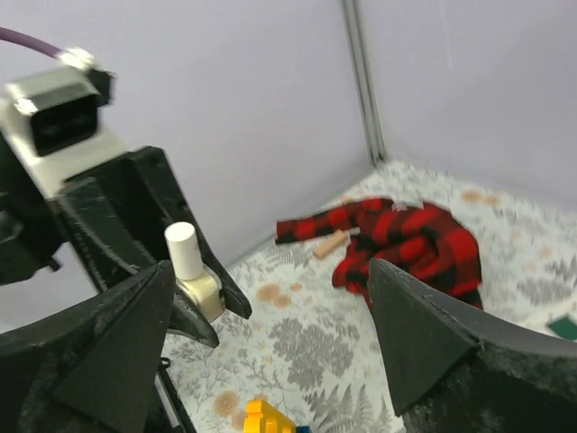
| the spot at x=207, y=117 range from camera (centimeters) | 77.8 |
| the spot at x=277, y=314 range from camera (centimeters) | 69.1 |
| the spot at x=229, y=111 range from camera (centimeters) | 79.9 |
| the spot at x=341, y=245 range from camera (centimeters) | 78.8 |
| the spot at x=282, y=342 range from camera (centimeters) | 64.0 |
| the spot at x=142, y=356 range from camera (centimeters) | 11.2 |
